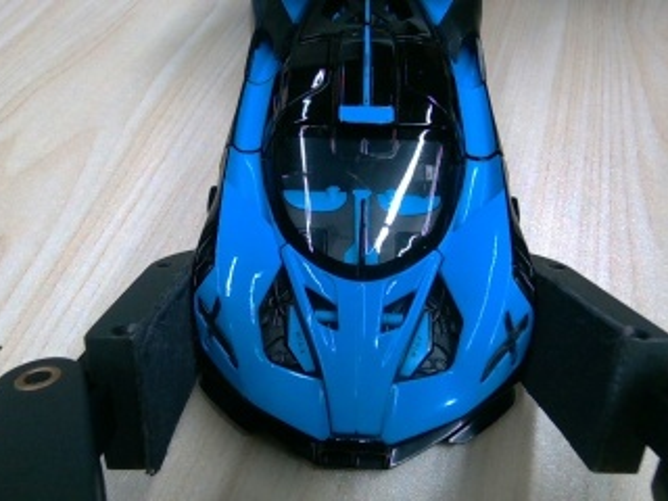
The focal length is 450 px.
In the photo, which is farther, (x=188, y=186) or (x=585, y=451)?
(x=188, y=186)

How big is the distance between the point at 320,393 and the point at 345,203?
0.035m

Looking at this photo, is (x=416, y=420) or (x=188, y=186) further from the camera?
(x=188, y=186)

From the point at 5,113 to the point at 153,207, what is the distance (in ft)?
0.218

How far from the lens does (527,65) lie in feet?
0.501

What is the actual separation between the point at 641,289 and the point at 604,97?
0.220ft

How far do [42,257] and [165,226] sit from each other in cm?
3.3

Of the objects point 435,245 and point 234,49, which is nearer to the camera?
point 435,245

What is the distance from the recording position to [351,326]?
0.247 feet

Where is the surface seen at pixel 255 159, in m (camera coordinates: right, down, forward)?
(-0.016, -0.018, 0.089)

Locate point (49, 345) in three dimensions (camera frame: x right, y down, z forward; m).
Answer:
(-0.068, 0.023, 0.104)

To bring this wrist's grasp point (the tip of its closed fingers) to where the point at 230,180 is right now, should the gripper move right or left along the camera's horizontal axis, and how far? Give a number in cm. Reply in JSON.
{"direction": "left", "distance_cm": 2.4}

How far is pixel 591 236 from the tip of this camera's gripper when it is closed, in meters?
0.064

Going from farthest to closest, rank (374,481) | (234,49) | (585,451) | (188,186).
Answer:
(234,49) → (188,186) → (374,481) → (585,451)

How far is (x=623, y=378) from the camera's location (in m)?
0.065

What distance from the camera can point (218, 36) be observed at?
15.9cm

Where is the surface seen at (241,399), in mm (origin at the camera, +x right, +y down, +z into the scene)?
(-16, 26, 79)

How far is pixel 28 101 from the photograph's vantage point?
0.142 meters

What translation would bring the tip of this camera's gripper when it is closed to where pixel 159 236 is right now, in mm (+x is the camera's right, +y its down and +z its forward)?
(-51, -11, 5)

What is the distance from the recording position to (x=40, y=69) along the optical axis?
0.491ft

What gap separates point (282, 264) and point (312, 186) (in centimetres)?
1.6

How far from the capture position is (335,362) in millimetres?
83

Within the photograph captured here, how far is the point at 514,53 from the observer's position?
15.6 centimetres

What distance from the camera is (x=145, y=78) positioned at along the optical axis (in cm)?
14.8

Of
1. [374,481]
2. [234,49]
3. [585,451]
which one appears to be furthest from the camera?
[234,49]

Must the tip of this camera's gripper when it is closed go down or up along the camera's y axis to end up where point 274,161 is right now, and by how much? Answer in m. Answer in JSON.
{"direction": "up", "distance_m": 0.025}

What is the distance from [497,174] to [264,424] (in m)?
0.065
